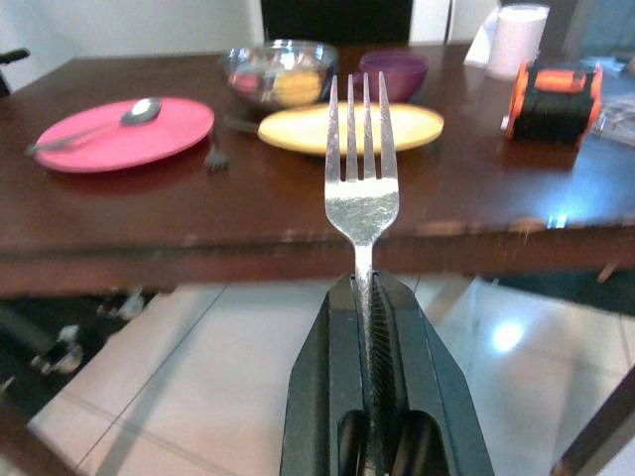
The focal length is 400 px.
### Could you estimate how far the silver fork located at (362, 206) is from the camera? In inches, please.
Around 4.9 inches.

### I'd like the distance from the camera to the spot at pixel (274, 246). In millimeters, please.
Around 356 millimeters.

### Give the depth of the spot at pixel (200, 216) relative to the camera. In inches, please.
Around 15.3 inches.

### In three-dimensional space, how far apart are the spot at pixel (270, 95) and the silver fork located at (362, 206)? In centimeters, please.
Around 43.9 centimeters.

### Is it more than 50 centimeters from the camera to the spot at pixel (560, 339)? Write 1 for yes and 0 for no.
1

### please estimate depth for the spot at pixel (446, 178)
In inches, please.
Around 16.3 inches.

